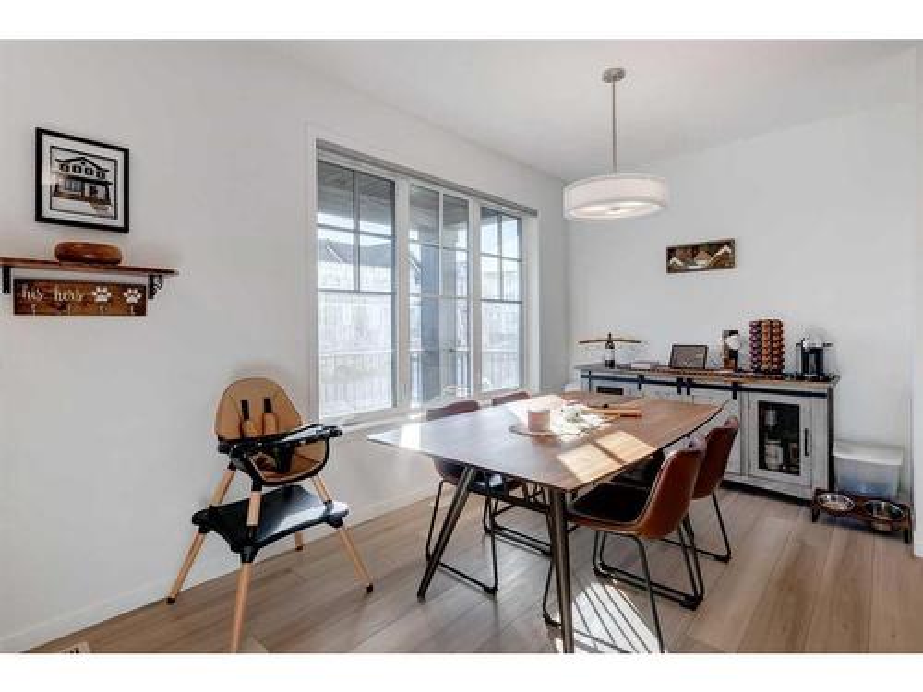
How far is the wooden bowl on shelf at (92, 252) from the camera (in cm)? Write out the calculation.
Edges: (54, 250), (122, 256)
Real span ≈ 27.0 cm
Span in the image = √((122 - 54)² + (256 - 250)²) = 68 px
Focal length ≈ 460 px
Depth = focal length · real span / span in the image = 460 · 27.0 / 68 = 182.6 cm
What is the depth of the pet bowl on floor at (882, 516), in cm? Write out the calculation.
Edges: (865, 514), (906, 514)
Real span ≈ 23.6 cm
Span in the image = 906 - 865 = 41 px
Depth = focal length · real span / span in the image = 460 · 23.6 / 41 = 264.8 cm
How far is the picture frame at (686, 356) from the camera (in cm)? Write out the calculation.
Edges: (669, 356), (707, 357)
Real span ≈ 32.1 cm
Span in the image = √((707 - 669)² + (357 - 356)²) = 38 px
Depth = focal length · real span / span in the image = 460 · 32.1 / 38 = 388.6 cm
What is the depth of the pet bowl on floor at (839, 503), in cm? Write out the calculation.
Edges: (818, 498), (854, 506)
Real span ≈ 22.9 cm
Span in the image = √((854 - 818)² + (506 - 498)²) = 37 px
Depth = focal length · real span / span in the image = 460 · 22.9 / 37 = 284.7 cm
